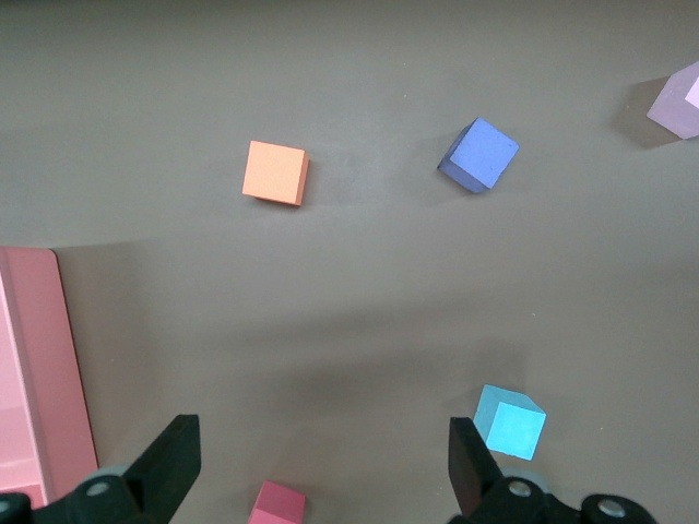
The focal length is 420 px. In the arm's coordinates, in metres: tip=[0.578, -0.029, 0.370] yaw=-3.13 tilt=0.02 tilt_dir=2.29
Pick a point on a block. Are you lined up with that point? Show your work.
Block: pixel (476, 158)
Spot straight below the gripper: (341, 284)
Error right in the image ≈ 0.156 m
Error up in the image ≈ 0.146 m
Image right, in the arm's axes = (cos(yaw), sin(yaw)) = (cos(-3.13), sin(-3.13)) = (-1.000, -0.012)
Image up, in the arm's axes = (-sin(yaw), cos(yaw)) = (0.012, -1.000)
Move = error right × image right + error up × image up = 0.156 × (-1.000, -0.012) + 0.146 × (0.012, -1.000) = (-0.154, -0.148) m
Target = tip + move = (0.578, -0.029) + (-0.154, -0.148) = (0.424, -0.177) m
Length of the move = √((-0.154)² + (-0.148)²) = 0.214 m
Lined up (within 0.02 m)? 0.214 ≥ 0.02, so no
